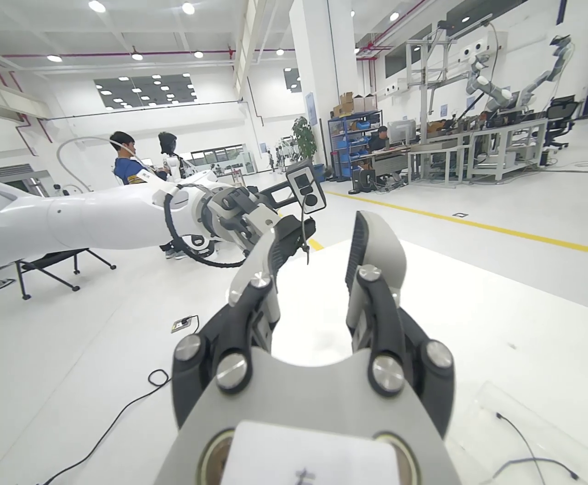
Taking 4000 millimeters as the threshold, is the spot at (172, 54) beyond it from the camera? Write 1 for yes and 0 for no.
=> 1
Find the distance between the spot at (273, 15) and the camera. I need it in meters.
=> Approx. 5.054 meters.
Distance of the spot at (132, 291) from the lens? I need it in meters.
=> Approx. 2.116 meters.
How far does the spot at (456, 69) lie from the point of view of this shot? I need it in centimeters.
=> Approx. 385.4 centimeters.
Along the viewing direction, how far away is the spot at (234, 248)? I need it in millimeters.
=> Approx. 2660 millimeters.
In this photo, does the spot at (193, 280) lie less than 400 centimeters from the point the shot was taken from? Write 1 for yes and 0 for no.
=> 1
